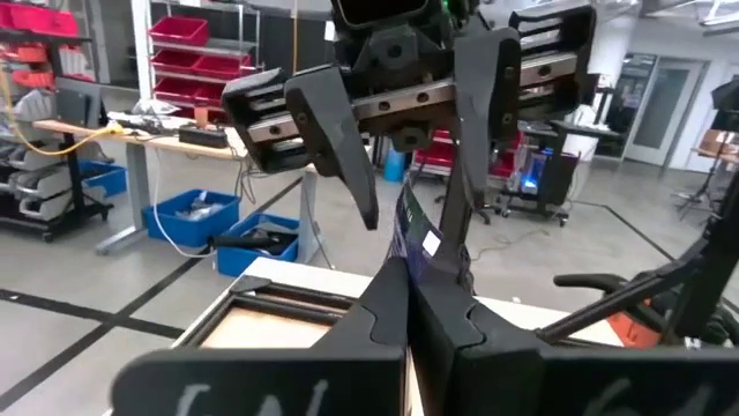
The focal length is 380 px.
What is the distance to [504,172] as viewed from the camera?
4000mm

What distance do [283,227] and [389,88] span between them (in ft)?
7.920

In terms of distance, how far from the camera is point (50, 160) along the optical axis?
230.2cm

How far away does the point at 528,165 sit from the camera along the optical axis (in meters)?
3.866

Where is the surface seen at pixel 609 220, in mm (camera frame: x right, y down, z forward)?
(2610, 97, 4091)

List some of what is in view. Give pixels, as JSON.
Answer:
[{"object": "dark tea packet", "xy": [413, 237]}]

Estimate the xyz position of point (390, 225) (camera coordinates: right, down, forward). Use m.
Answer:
(0.158, 0.126, 3.244)

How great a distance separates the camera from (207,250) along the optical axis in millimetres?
2448

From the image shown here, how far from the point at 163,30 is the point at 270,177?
224.8 cm

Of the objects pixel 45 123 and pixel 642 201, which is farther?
pixel 642 201

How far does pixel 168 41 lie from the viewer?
428.7 centimetres

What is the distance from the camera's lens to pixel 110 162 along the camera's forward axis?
10.442 ft

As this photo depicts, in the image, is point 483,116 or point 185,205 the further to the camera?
point 185,205

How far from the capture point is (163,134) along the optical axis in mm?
2083

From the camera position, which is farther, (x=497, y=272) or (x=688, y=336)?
(x=497, y=272)

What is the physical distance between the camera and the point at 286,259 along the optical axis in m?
2.231

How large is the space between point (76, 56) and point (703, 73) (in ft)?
22.783

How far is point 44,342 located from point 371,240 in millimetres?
1961
